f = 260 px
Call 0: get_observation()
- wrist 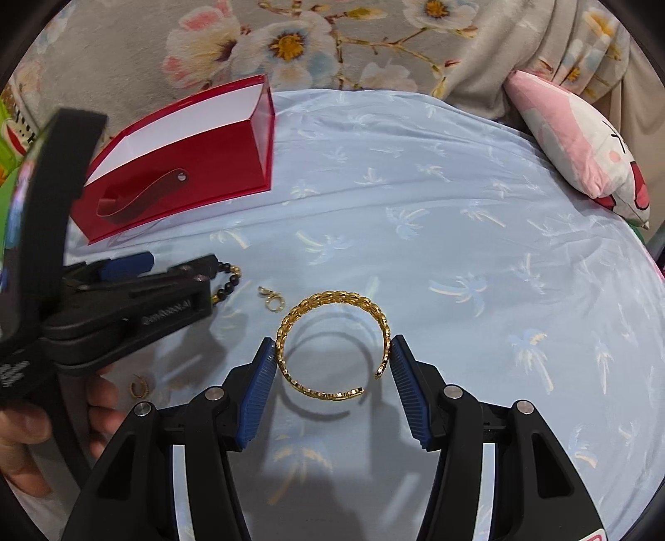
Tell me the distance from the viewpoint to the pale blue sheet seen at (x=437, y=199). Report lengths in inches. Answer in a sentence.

The picture puts the pale blue sheet seen at (x=437, y=199) at a depth of 10.3 in.

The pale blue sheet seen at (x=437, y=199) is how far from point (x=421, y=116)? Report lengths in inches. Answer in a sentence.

Between point (x=421, y=116) and the pale blue sheet seen at (x=437, y=199), the distance is 10.4 in.

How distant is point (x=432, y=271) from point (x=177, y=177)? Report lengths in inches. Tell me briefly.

Point (x=177, y=177) and point (x=432, y=271) are 11.2 in apart.

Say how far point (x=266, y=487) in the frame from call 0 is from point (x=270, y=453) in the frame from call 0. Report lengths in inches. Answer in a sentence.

Point (x=270, y=453) in the frame from call 0 lies at a distance from point (x=266, y=487) in the frame from call 0 of about 0.9 in.

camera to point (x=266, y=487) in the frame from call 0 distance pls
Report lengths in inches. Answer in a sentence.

Point (x=266, y=487) in the frame from call 0 is at a depth of 4.2 in.

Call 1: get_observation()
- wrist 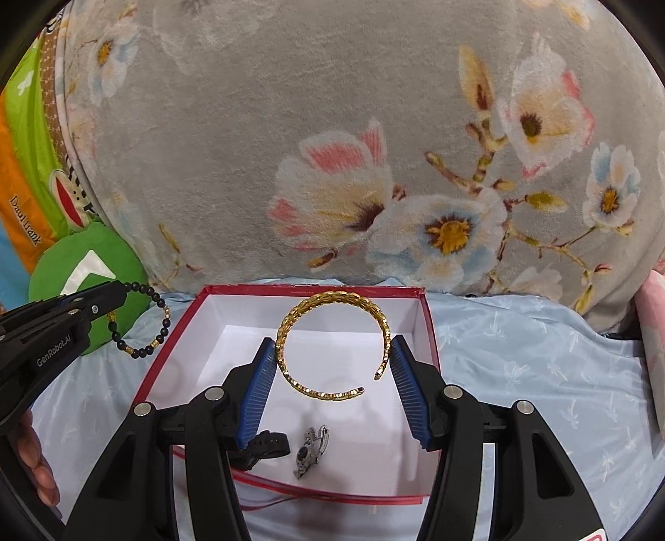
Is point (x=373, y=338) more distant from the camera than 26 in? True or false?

false

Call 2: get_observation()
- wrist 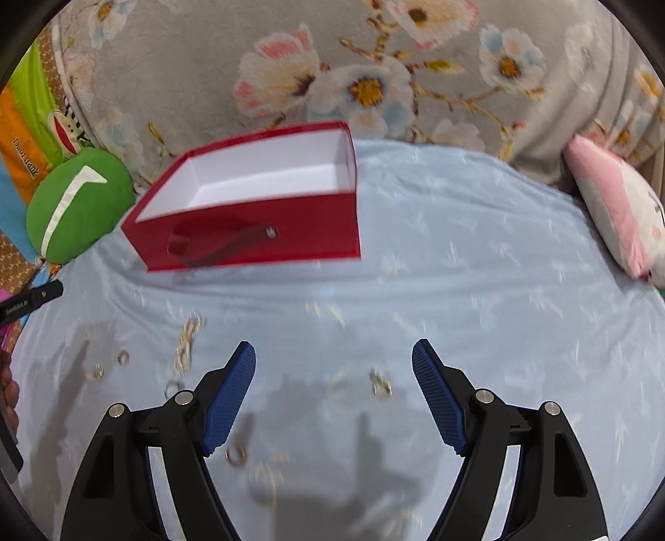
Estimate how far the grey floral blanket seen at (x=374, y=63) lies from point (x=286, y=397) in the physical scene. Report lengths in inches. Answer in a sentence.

The vector from point (x=286, y=397) to the grey floral blanket seen at (x=374, y=63) has a length of 20.7 in.

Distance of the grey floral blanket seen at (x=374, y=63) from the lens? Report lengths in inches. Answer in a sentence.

The picture puts the grey floral blanket seen at (x=374, y=63) at a depth of 13.5 in.

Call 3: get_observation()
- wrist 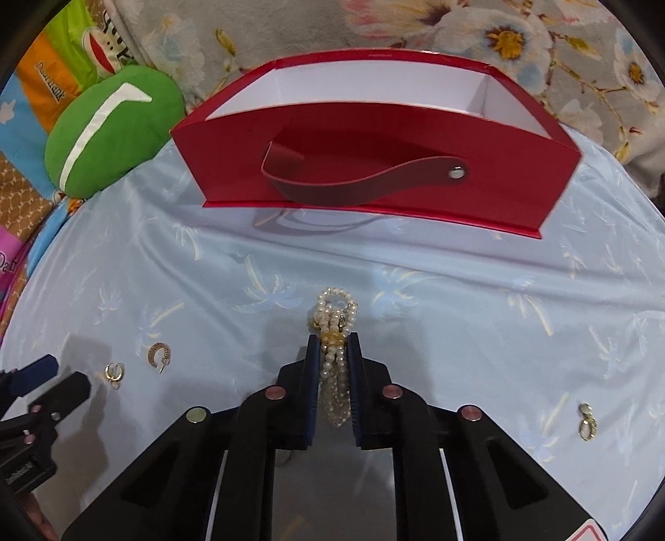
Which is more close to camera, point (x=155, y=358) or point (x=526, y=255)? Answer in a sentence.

Of point (x=155, y=358) and point (x=526, y=255), nearest the camera position is point (x=155, y=358).

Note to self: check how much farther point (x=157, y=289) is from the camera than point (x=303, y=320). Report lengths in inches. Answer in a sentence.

The offset in depth of point (x=157, y=289) relative to point (x=303, y=320) is 0.9 in.

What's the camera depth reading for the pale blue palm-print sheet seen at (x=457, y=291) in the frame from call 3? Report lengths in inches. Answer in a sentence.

Measured from the camera, the pale blue palm-print sheet seen at (x=457, y=291) in the frame from call 3 is 5.9 in away.

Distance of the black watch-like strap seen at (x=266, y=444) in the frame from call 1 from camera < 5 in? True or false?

false

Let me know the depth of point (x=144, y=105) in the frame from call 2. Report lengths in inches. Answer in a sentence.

The distance from the camera to point (x=144, y=105) in the frame from call 2 comes out to 14.1 in.

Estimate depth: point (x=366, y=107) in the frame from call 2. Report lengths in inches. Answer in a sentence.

Point (x=366, y=107) in the frame from call 2 sits 16.8 in from the camera.

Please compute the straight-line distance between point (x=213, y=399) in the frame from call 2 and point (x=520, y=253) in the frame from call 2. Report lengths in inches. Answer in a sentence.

The vector from point (x=213, y=399) in the frame from call 2 to point (x=520, y=253) in the frame from call 2 has a length of 15.4 in.

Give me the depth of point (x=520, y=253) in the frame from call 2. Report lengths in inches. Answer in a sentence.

Measured from the camera, point (x=520, y=253) in the frame from call 2 is 11.8 in away.

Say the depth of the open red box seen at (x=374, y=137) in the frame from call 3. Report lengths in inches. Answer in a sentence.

The z-distance from the camera to the open red box seen at (x=374, y=137) in the frame from call 3 is 5.8 in.

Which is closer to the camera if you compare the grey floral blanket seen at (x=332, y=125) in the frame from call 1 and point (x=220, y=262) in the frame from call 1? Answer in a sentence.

For the grey floral blanket seen at (x=332, y=125) in the frame from call 1 versus point (x=220, y=262) in the frame from call 1, closer to the camera is the grey floral blanket seen at (x=332, y=125) in the frame from call 1.

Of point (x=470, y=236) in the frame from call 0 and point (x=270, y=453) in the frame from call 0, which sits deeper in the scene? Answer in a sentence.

Given point (x=470, y=236) in the frame from call 0 and point (x=270, y=453) in the frame from call 0, the farther one from the lens is point (x=470, y=236) in the frame from call 0.

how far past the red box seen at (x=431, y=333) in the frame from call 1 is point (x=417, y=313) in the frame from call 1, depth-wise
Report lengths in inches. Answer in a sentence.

Taking the red box seen at (x=431, y=333) in the frame from call 1 as the reference, point (x=417, y=313) in the frame from call 1 is farther away by 2.8 in.

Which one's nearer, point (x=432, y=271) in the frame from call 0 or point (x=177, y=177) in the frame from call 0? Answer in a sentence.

Looking at point (x=432, y=271) in the frame from call 0 and point (x=177, y=177) in the frame from call 0, what sits nearer the lens is point (x=432, y=271) in the frame from call 0.

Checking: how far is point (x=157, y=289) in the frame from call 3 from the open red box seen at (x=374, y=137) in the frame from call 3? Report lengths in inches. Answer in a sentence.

The direct distance between point (x=157, y=289) in the frame from call 3 and the open red box seen at (x=374, y=137) in the frame from call 3 works out to 7.8 in.

